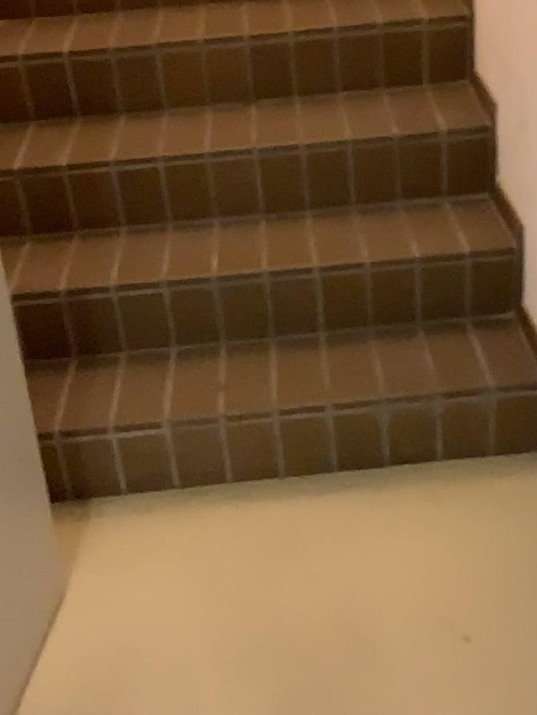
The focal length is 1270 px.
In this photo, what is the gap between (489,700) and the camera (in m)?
1.97

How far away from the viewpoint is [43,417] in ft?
8.31

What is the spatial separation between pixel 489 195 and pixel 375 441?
673 mm

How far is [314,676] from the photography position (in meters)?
2.06

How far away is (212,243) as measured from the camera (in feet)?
8.90

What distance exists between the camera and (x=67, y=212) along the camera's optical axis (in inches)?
111

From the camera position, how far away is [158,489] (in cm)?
251

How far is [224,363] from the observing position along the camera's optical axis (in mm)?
2583

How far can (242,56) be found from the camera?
9.69 ft

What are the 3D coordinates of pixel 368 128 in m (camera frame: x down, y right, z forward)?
(-0.51, 0.22, 2.79)

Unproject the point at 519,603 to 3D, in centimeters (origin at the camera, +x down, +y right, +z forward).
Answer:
(41, 42, 215)

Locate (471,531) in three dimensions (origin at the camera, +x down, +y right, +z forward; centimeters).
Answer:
(32, 37, 234)

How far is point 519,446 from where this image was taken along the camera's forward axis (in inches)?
99.3
